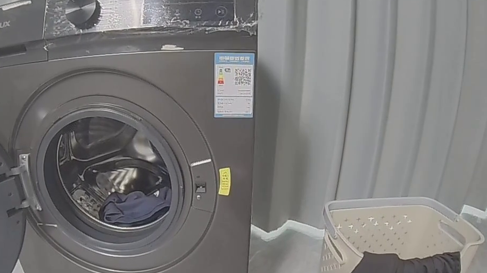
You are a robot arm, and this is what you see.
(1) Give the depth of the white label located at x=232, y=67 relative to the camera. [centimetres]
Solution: The camera is separated from the white label located at x=232, y=67 by 45.0cm.
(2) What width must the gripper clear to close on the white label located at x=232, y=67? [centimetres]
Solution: To fit around the white label located at x=232, y=67, the fingers should spread 6.8cm.
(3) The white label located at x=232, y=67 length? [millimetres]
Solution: Measured end to end, the white label located at x=232, y=67 is approximately 110mm.
